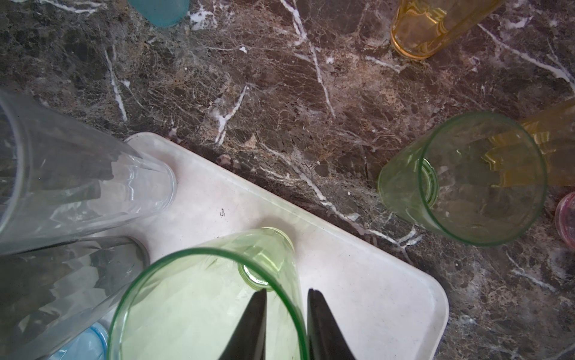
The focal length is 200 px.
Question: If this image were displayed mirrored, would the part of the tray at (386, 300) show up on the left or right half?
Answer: left

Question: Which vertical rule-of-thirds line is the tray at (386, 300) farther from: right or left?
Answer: left

